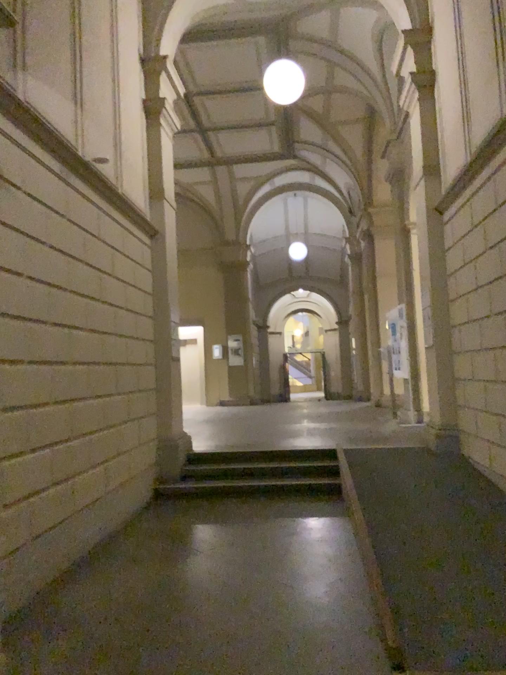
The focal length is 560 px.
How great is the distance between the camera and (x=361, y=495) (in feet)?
15.6

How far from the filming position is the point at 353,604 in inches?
124

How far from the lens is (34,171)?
3.74 m

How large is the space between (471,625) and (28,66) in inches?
171

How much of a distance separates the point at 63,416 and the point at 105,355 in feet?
3.10

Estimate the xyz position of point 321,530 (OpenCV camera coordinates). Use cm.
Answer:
(55, 158, 446)

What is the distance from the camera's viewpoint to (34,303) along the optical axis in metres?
3.67

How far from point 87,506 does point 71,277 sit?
177 cm

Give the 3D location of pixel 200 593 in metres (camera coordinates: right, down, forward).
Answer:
(-0.31, 1.57, 3.36)

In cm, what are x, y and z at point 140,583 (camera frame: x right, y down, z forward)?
(-71, 159, 356)

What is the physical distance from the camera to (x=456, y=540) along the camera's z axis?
12.1 ft

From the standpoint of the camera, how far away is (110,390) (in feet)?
16.4

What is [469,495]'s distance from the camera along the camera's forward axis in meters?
4.43

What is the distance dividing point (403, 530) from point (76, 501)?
2.37 metres

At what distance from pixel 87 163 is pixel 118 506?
2.98m

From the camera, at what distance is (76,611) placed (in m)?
3.17

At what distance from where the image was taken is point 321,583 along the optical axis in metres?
3.44
